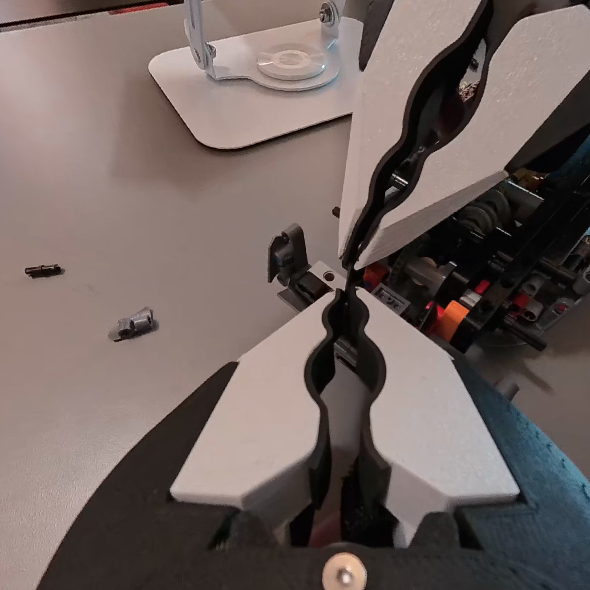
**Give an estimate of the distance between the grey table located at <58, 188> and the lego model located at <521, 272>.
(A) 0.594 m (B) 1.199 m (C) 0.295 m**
C

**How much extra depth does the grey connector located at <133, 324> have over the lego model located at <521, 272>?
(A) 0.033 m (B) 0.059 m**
B

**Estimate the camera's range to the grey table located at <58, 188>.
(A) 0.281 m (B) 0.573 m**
A

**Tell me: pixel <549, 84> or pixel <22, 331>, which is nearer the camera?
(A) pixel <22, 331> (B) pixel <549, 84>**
B

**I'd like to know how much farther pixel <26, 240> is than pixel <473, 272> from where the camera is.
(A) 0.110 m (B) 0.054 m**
A

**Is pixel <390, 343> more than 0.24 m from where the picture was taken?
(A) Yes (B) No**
B

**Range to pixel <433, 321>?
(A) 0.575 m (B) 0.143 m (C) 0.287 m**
B

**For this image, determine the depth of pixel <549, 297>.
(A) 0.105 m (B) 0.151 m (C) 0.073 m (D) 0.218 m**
B

